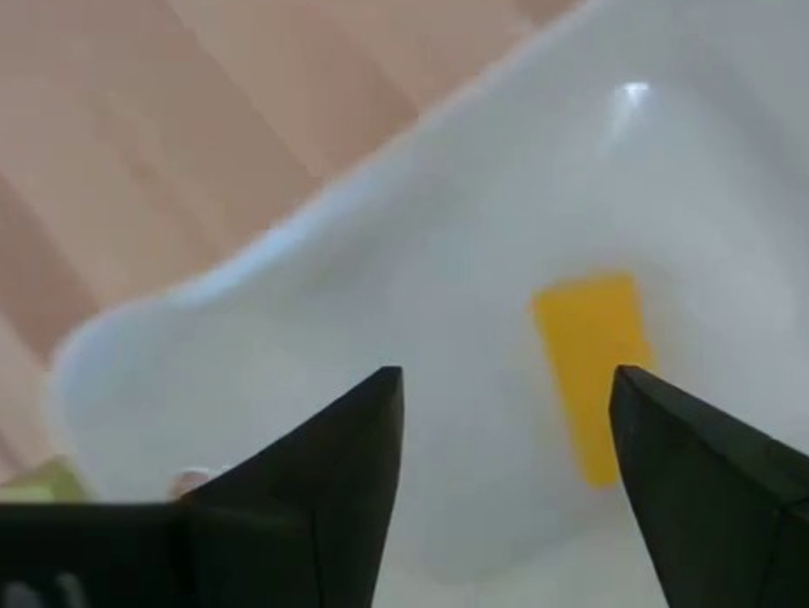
To be level with the yellow block at (x=592, y=372), the gripper must still advance 68 millimetres.
The left/right displacement of the yellow block at (x=592, y=372) relative to the tool tip is 34 millimetres right.
